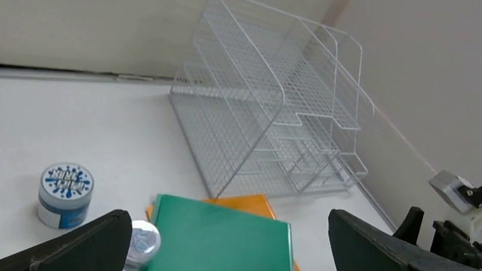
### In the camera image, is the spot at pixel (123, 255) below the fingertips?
Yes.

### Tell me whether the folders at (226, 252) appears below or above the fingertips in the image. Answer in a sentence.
The folders at (226, 252) appears below the fingertips in the image.

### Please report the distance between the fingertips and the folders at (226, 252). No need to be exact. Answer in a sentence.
The Euclidean distance from the gripper fingertips to the folders at (226, 252) is 400 millimetres.

